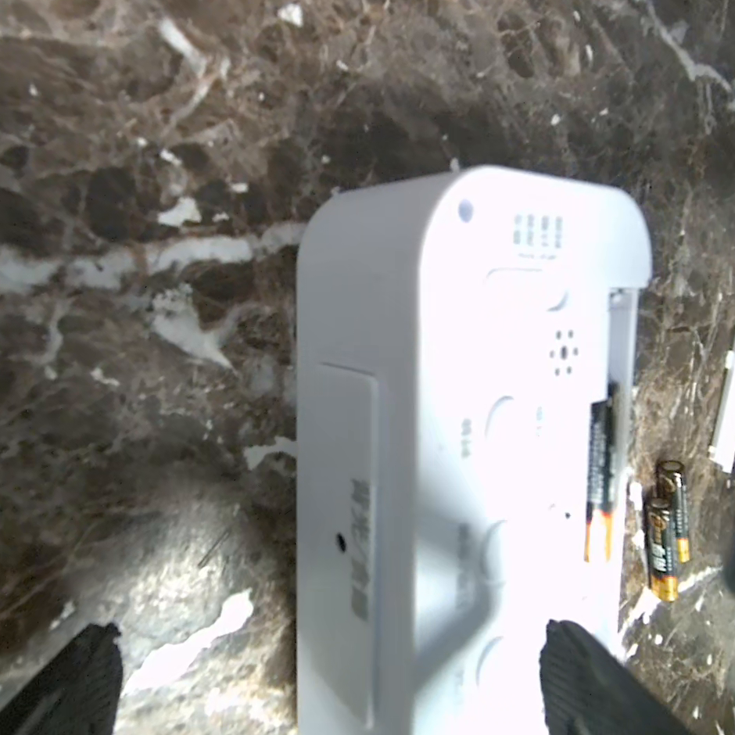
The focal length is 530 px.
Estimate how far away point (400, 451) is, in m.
0.093
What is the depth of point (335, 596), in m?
0.112
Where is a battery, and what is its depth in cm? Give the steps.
Pixel: (672, 472)
Endpoints: (668, 459), (680, 561)
Apparent span = sqrt((680 - 668)^2 + (561 - 459)^2) = 103 px
Actual span ≈ 4.4 cm
Distance from the camera = focal length * actual span / apparent span = 530 * 4.4 / 103 = 22.6 cm
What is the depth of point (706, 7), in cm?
22.2
